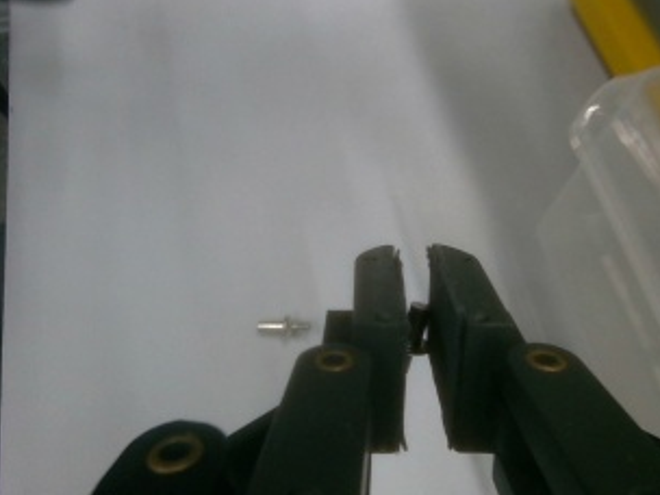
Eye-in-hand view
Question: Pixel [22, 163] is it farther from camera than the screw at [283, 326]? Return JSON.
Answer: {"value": true}

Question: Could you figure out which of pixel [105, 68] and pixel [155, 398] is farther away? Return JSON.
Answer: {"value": "pixel [105, 68]"}

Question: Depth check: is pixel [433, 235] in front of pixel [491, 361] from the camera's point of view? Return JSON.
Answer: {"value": false}

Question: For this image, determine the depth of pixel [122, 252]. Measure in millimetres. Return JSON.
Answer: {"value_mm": 206}

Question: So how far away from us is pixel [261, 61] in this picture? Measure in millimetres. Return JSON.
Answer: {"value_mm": 243}

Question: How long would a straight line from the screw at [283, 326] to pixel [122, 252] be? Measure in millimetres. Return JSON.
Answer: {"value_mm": 76}

